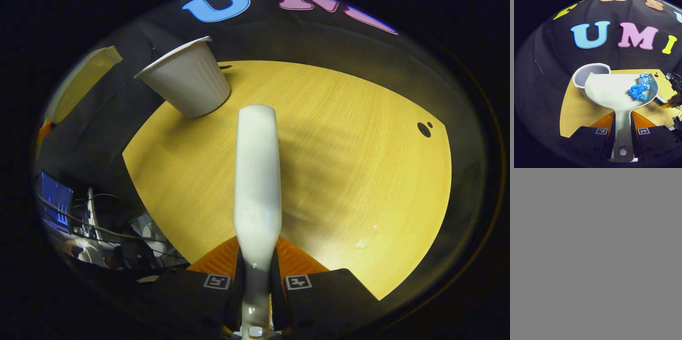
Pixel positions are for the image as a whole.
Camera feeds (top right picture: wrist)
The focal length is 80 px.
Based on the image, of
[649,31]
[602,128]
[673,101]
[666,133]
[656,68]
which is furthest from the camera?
[656,68]

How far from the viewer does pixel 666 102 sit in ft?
0.76

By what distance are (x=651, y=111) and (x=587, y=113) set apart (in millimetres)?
463

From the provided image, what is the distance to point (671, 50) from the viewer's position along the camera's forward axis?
463 mm

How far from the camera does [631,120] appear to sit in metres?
0.09

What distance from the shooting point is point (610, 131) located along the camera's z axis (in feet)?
0.25

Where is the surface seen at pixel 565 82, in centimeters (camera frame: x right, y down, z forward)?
(-45.9, -2.1, 96.3)

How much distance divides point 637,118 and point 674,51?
1.02 m

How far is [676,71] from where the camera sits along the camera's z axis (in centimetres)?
61.8

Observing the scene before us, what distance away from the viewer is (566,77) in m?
0.92

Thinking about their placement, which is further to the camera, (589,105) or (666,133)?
(589,105)

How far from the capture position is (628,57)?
689 millimetres

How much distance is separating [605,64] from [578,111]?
0.43 metres

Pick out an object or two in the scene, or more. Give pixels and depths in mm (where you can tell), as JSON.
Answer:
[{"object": "white ribbed plastic garbage bin", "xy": [582, 77], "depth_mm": 540}, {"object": "white plastic dustpan", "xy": [613, 92]}, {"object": "yellow wooden desktop", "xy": [575, 114], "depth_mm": 511}]

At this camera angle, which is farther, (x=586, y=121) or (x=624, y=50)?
(x=624, y=50)

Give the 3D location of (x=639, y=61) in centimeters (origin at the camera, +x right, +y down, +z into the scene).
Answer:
(43.6, -29.4, 70.2)

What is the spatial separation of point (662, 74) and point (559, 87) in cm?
134.0

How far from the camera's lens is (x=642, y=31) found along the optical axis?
1.350ft
